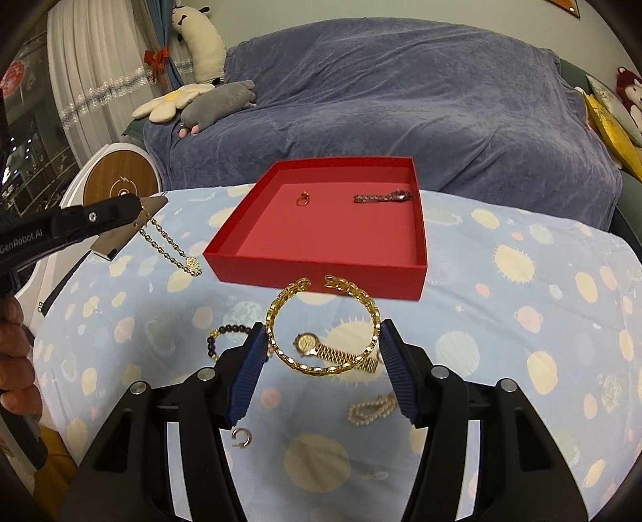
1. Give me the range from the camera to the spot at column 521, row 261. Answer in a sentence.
The spot at column 521, row 261 appears at a camera distance of 9.6 in.
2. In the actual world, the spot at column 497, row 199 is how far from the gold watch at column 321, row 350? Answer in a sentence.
The straight-line distance between the spot at column 497, row 199 and the gold watch at column 321, row 350 is 30.3 in.
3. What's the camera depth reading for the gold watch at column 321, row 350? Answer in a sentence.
The gold watch at column 321, row 350 is at a depth of 8.5 in.
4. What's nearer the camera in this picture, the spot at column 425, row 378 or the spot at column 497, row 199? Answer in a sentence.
Between the spot at column 497, row 199 and the spot at column 425, row 378, the nearer to the camera turns out to be the spot at column 425, row 378.
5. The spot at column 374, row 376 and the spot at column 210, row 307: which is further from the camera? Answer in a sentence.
Measured from the camera, the farther of the spot at column 374, row 376 and the spot at column 210, row 307 is the spot at column 210, row 307.
